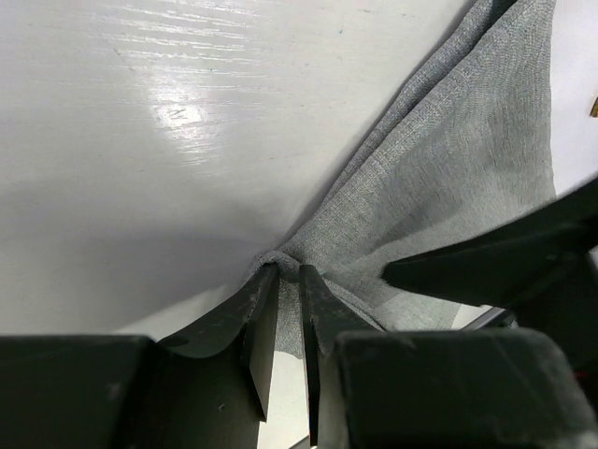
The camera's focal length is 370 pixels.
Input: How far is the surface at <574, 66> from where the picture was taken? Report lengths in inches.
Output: 9.8
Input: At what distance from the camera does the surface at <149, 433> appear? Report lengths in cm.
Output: 3.7
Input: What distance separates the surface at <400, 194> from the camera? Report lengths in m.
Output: 0.187
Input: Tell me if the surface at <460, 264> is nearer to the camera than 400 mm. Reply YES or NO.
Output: YES
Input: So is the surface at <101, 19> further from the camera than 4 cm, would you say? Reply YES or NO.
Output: YES
